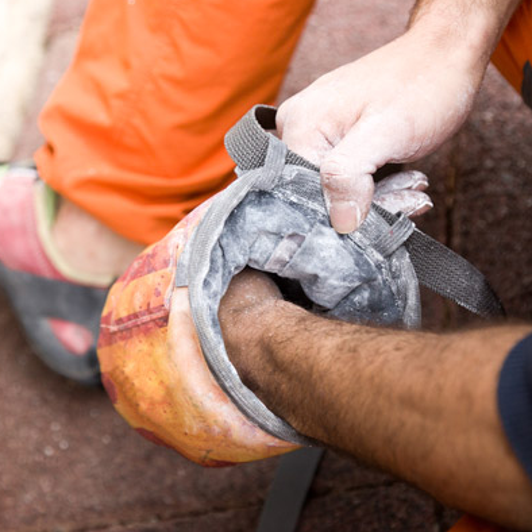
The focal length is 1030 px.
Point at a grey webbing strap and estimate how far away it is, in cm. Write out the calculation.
Position in the image: (419, 242)
Opposite edges: (235, 126), (502, 312)
Span in the image = √((502 − 235)² + (312 − 126)²) = 325 px
True span ≈ 18.1 cm
Distance = focal length × true span ÷ span in the image = 1030 × 18.1 ÷ 325 = 57.4 cm
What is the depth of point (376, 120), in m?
0.559
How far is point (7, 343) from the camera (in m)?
0.805
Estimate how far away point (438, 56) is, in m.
0.586
